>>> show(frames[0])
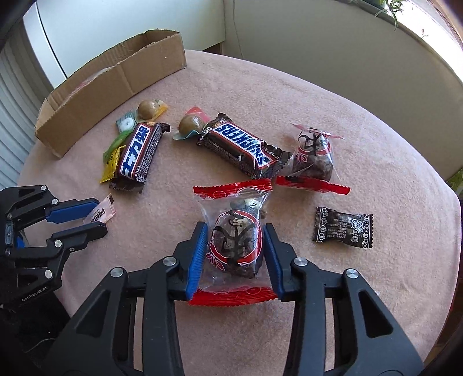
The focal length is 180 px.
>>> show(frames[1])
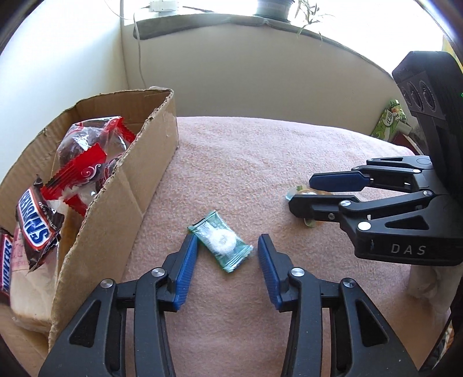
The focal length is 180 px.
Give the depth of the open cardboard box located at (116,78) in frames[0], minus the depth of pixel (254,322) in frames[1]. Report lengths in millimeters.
74 millimeters
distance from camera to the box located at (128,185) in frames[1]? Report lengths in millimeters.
93 millimeters
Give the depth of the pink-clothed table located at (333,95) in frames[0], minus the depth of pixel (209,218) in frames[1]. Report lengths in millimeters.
64 millimeters
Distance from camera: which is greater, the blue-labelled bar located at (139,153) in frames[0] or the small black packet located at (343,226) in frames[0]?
the blue-labelled bar
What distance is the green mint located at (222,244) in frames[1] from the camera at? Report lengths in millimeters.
117 millimeters
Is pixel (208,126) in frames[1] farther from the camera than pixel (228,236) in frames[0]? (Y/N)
Y
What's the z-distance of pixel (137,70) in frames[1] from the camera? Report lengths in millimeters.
451 millimeters
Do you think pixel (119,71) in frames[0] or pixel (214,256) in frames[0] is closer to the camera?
pixel (214,256) in frames[0]
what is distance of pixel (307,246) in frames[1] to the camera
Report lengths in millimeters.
127 millimeters
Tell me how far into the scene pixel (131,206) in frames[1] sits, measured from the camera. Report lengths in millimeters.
101 millimeters
